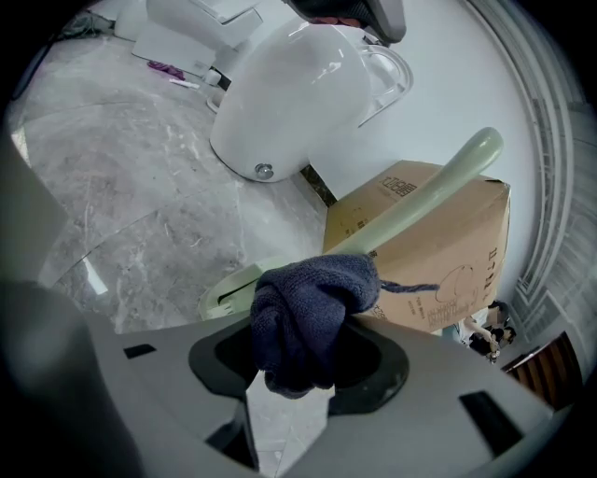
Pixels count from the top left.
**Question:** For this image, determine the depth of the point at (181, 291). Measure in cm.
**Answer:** ~16.0 centimeters.

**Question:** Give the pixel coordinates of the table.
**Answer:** No table visible.

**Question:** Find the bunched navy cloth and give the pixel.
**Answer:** (312, 312)

